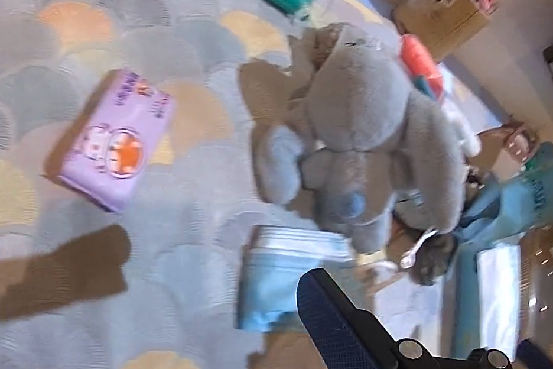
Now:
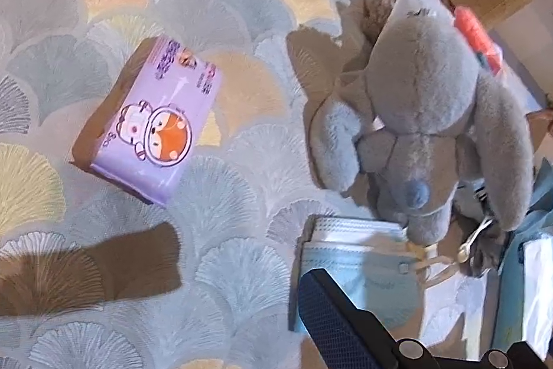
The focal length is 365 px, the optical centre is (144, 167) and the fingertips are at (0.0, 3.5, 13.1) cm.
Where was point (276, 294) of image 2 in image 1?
[223, 295]
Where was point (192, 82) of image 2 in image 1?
[147, 108]
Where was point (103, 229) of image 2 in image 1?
[68, 233]
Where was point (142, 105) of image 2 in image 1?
[103, 127]
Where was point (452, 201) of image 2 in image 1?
[393, 212]
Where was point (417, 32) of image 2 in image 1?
[349, 60]
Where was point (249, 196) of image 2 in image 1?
[197, 208]
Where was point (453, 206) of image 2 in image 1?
[396, 218]
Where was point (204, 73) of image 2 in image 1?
[159, 100]
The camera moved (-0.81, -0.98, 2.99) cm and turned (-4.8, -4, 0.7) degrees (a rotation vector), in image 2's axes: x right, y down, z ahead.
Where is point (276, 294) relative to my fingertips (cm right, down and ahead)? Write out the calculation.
Match in image 1: (223, 295)
Lens distortion: too large to triangulate
Estimated depth: about 18.1 cm
Right of the camera: about 7.2 cm
Down from the camera: about 6.9 cm
Offset = (right, down, depth) - fingertips = (7.2, 6.9, 18.1) - (0.0, 3.5, 13.1) = (7.2, 3.4, 5.0) cm
Between the fingers? no
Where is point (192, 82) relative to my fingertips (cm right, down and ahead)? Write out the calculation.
Match in image 1: (147, 108)
Lens distortion: small
Without the rotation = (147, 108) rotated by (4.8, 4, -0.7) degrees = (172, 76)
Parallax in x = 172 - 192 = -20 px
Pixels from centre = 172 - 144 = 28 px
Depth = (focal length * move right - pixels from centre * move ahead) / parallax = (365 * (-0.81) - 28 * 2.99) / (-20) = (-295.65 - 83.72) / (-20) = -379.37 / (-20) = 19.0 cm
Right of the camera = (x - centre x) * depth / focal length = (192 - 144) * 19.0 / 365 = 2.5 cm
Down from the camera = (y - centre y) * depth / focal length = (82 - 167) * 19.0 / 365 = -4.4 cm
Offset = (right, down, depth) - fingertips = (2.5, -4.4, 19.0) - (0.0, 3.5, 13.1) = (2.5, -7.9, 5.9) cm
Between the fingers? no
